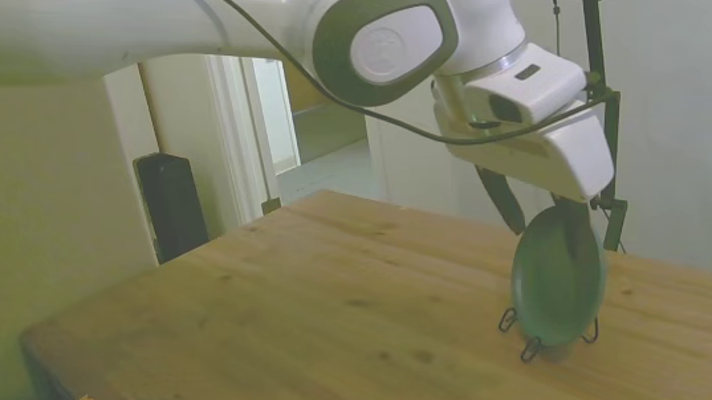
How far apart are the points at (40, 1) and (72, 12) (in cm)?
1.7
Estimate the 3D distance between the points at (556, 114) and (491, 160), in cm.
11.6
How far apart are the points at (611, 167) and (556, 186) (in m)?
0.047
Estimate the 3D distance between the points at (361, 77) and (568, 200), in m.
0.213
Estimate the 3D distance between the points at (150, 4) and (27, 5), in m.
0.095
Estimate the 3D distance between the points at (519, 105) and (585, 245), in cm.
18.2
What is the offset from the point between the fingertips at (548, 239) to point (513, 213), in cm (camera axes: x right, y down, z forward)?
-3.0, -2.2, 2.6
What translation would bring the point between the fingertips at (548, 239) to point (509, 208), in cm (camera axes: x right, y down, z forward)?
-3.5, -2.8, 2.2
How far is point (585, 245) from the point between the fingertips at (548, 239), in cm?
5.1
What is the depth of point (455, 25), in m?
0.394
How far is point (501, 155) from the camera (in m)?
0.482
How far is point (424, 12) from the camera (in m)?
0.375
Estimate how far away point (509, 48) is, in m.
0.417
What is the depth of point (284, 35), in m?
0.473
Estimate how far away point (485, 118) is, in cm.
43.1
